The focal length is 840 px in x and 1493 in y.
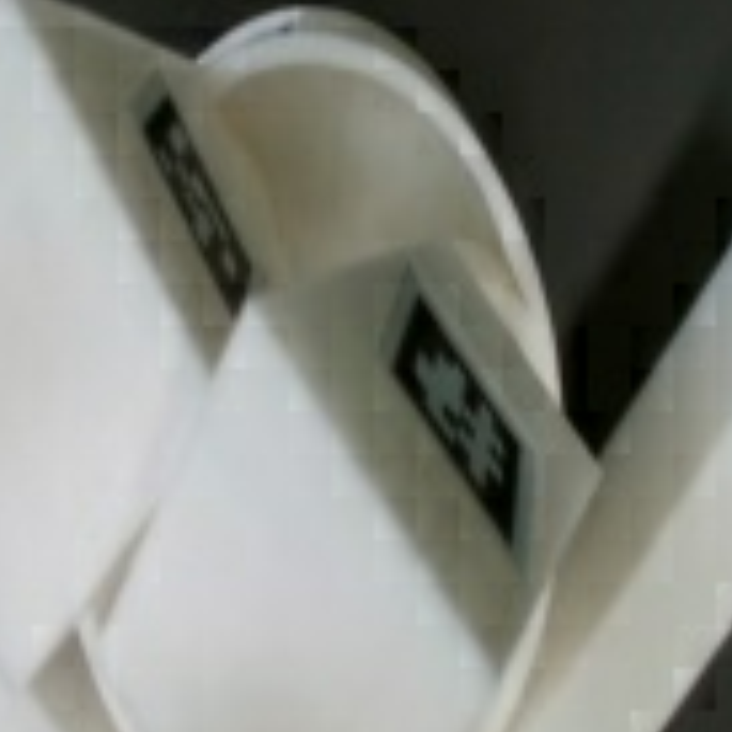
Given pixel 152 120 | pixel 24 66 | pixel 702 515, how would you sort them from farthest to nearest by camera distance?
pixel 702 515
pixel 152 120
pixel 24 66

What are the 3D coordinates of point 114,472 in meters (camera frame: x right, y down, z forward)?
(-0.029, 0.007, 0.097)

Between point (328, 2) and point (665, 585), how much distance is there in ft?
0.318

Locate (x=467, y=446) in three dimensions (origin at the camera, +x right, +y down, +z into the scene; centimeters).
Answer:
(1.3, 0.6, 11.0)

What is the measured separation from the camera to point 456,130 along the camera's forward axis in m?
0.155

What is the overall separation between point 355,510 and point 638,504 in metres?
0.110

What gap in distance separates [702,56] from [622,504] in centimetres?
5.7

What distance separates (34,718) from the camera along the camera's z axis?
173mm

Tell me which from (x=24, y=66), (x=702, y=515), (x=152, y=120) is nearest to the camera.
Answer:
(x=24, y=66)

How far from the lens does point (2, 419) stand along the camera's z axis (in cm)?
9.5

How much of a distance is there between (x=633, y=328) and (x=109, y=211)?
0.447 ft

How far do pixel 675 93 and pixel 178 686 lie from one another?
137 mm

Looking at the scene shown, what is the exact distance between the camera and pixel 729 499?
0.560 ft

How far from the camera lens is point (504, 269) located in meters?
0.162

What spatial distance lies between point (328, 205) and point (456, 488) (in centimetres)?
8.0

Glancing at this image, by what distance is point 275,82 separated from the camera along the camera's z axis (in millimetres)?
159

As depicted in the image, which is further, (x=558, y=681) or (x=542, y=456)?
(x=558, y=681)

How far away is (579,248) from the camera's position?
7.52 inches

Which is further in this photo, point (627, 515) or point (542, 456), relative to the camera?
point (627, 515)

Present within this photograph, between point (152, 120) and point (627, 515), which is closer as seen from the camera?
point (152, 120)

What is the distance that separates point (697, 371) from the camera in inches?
7.19

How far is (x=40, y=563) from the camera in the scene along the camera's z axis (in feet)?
0.322

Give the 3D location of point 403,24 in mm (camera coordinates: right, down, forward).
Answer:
(8, -41, 180)
